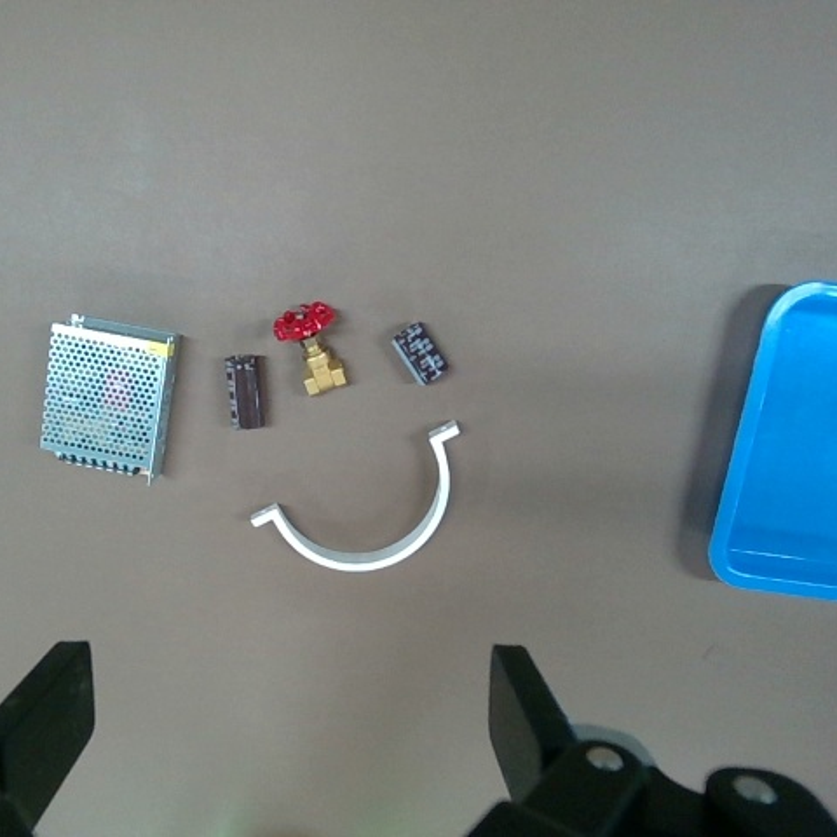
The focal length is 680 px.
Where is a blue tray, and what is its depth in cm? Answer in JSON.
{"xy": [802, 506], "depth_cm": 59.6}
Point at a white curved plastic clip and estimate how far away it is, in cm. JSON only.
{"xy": [349, 562], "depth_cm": 61.1}
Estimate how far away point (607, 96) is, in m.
0.54
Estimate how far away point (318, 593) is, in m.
0.64
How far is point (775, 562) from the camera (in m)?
0.60
